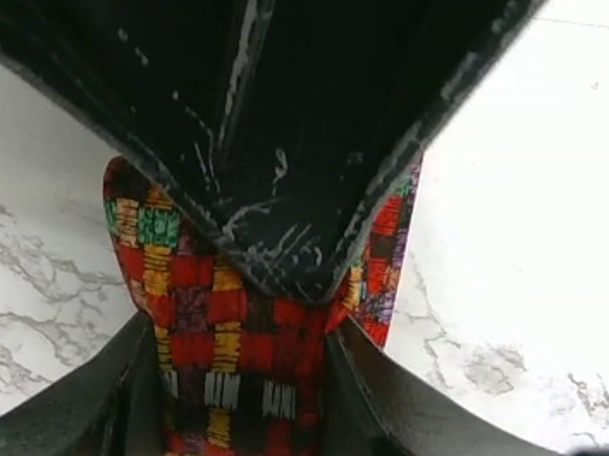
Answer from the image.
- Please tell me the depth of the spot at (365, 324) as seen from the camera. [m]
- Roughly 0.132 m.
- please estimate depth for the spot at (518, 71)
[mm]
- Roughly 141 mm.
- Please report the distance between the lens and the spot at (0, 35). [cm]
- Roughly 7.0 cm.
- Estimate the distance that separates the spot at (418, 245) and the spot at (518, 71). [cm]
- Roughly 4.2 cm.
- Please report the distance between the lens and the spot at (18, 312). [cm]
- Roughly 16.8 cm.
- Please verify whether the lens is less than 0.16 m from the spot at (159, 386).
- Yes.
